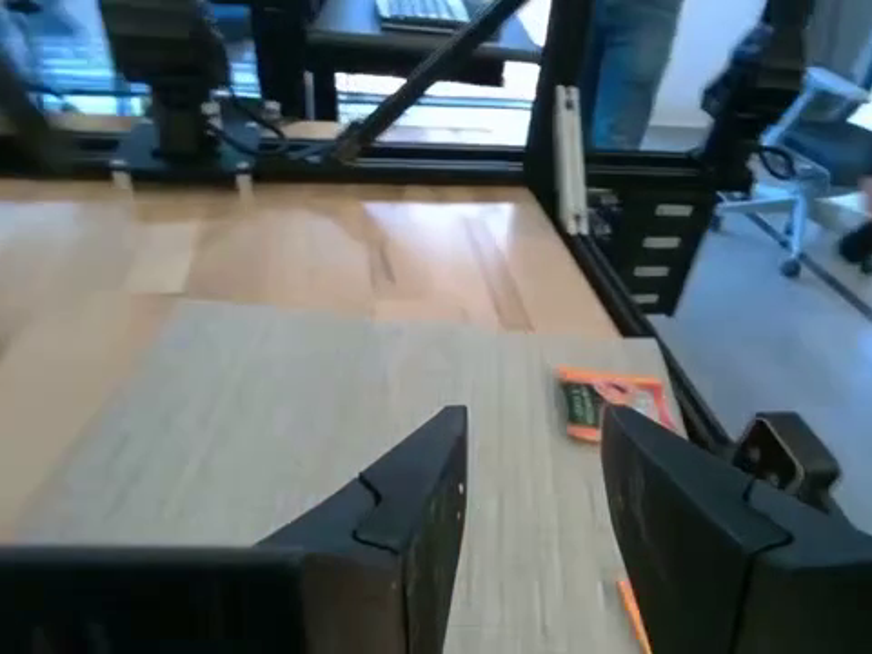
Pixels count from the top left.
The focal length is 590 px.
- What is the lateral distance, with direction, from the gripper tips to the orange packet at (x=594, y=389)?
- 6.4 cm to the right or so.
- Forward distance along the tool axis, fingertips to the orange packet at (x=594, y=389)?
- About 27.1 cm along the axis.
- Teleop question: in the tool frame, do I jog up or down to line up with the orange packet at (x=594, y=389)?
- It's down.
